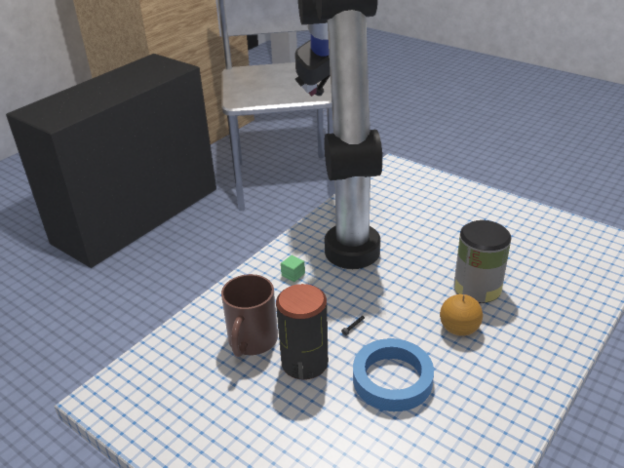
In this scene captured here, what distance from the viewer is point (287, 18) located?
8.732ft

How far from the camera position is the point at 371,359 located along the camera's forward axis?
909mm

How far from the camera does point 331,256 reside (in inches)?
42.74

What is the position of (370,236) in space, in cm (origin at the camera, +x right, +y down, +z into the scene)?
(9.7, 0.4, 109.9)

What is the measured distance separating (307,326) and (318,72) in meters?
0.526

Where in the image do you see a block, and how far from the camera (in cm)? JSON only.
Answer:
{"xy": [292, 268], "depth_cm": 104.8}

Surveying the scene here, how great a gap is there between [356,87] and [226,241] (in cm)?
167.0

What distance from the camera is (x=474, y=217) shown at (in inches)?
46.95

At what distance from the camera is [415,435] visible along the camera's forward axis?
0.819m

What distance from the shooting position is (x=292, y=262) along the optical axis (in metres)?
1.060

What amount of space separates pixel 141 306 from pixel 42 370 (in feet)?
1.243

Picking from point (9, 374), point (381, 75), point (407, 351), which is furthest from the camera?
point (381, 75)

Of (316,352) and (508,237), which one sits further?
(508,237)

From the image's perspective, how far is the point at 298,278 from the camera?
106.9cm

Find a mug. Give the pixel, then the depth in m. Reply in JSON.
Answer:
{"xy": [250, 320], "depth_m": 0.898}

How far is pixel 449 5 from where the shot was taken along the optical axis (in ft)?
13.144

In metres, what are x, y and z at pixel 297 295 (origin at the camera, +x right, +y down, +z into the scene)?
(-0.018, 0.081, 0.854)

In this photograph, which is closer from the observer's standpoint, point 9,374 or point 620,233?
point 620,233

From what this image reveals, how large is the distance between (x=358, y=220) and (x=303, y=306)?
0.255 meters
